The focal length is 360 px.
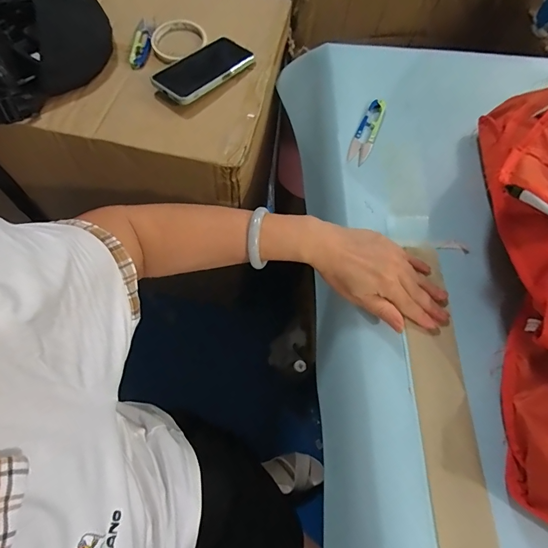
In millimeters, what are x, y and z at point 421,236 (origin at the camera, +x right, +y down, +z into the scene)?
(184, -47, 443)

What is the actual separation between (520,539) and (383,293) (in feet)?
0.844

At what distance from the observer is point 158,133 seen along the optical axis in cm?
51.5

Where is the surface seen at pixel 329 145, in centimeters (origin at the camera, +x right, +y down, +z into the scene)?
(7.8, -18.2, 50.2)

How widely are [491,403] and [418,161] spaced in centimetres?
31.4

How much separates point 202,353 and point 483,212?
73.8 cm

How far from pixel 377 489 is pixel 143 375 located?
0.731 meters

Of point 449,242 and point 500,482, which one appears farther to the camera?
point 449,242

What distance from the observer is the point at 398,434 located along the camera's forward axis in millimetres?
355

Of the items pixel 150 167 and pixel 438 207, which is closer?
pixel 438 207

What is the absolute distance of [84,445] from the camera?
220 millimetres

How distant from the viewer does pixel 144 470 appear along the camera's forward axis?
0.384 m

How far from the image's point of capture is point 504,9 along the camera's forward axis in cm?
78.5

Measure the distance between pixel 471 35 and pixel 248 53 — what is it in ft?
2.016

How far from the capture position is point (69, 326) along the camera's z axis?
0.229 m

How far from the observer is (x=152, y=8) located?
2.018 feet

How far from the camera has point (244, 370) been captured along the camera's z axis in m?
0.974

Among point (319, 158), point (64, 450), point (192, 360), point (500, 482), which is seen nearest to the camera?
point (64, 450)

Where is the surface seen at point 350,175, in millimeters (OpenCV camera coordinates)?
(101, -130, 470)

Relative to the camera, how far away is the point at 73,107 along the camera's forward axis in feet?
1.691

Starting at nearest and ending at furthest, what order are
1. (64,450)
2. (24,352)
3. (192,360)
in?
(24,352) < (64,450) < (192,360)

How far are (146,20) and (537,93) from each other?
1.958 ft

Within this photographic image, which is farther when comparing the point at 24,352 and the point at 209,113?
the point at 209,113
